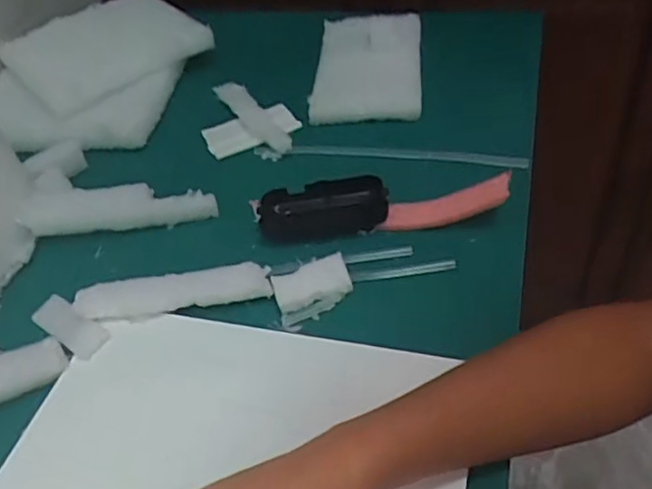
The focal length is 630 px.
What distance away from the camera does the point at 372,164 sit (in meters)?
0.618

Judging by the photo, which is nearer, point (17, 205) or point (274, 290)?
point (274, 290)

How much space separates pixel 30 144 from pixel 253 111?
24.8 cm

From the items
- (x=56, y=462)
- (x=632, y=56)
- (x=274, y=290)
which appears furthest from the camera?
(x=632, y=56)

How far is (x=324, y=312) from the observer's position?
1.608 feet

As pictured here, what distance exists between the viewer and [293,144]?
2.092 feet

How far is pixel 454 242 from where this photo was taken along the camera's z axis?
0.517m

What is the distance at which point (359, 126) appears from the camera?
0.654m

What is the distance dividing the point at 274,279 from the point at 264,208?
0.289 feet

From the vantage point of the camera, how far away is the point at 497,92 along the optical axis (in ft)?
3.499

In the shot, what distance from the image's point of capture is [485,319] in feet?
1.632

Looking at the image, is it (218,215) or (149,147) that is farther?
(149,147)

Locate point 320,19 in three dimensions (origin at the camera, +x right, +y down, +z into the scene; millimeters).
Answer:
(-7, -280, 778)

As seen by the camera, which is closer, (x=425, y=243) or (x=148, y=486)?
(x=148, y=486)

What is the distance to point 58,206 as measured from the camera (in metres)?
0.573

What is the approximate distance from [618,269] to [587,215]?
0.127m

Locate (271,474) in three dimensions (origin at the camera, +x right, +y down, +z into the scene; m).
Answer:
(-0.028, 0.118, 0.321)

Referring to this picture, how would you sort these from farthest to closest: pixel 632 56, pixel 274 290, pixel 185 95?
pixel 632 56, pixel 185 95, pixel 274 290

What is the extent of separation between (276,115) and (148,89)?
154 millimetres

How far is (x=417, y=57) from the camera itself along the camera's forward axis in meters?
0.760

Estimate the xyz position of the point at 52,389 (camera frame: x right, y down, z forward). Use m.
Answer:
(-0.201, 0.107, 0.462)

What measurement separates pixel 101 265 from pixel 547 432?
38.8cm

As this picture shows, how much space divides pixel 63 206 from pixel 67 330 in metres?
0.138
